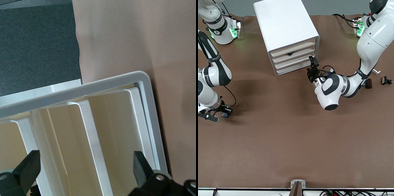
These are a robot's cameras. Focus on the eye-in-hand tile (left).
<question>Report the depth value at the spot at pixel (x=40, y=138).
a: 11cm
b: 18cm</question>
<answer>b</answer>
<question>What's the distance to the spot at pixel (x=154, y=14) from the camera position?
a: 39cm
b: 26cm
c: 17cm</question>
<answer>c</answer>
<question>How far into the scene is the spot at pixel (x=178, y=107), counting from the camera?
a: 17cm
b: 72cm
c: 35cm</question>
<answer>a</answer>
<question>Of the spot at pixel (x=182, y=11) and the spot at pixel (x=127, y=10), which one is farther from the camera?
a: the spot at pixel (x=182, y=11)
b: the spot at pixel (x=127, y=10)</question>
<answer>b</answer>
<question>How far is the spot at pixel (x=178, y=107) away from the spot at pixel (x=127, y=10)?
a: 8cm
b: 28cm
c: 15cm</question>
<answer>c</answer>
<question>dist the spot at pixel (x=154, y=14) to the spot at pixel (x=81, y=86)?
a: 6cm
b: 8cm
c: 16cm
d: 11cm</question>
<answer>d</answer>
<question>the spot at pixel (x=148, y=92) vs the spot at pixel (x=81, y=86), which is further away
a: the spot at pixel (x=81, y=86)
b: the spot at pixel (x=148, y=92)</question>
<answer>b</answer>
